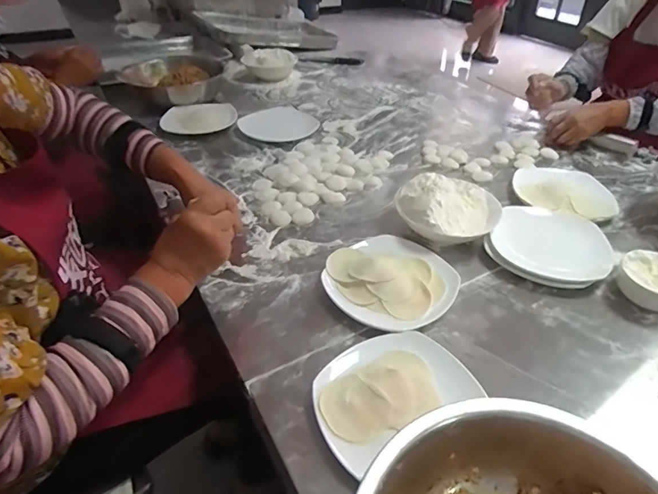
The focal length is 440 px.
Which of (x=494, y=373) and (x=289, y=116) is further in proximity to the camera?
(x=289, y=116)

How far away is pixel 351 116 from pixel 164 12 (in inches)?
54.88

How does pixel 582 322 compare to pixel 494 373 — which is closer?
pixel 494 373

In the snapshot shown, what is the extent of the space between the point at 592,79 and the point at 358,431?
114.8 centimetres

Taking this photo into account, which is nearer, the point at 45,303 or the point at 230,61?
the point at 45,303

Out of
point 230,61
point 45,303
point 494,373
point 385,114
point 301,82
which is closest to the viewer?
point 45,303

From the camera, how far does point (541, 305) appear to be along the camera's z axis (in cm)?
62.3

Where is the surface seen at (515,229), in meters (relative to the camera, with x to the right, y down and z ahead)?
(0.293, -0.028, 0.680)

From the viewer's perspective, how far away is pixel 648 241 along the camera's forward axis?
0.737m

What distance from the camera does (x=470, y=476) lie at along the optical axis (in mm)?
423

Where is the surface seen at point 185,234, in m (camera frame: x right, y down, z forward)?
(-0.162, -0.014, 0.505)

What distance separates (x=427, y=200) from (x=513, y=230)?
143mm

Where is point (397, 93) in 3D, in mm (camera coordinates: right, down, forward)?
(204, -457, 1301)

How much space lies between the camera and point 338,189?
858 mm

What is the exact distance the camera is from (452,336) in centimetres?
58.0

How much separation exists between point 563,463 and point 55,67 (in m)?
1.225

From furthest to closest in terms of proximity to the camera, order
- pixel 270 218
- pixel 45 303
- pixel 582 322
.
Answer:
pixel 270 218 → pixel 582 322 → pixel 45 303

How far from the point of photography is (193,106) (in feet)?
3.790

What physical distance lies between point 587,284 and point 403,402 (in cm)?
34.1

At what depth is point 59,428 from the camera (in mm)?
410

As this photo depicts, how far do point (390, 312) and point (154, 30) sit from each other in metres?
1.747

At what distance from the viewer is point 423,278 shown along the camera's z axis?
634mm

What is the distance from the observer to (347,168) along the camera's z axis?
89.8 cm
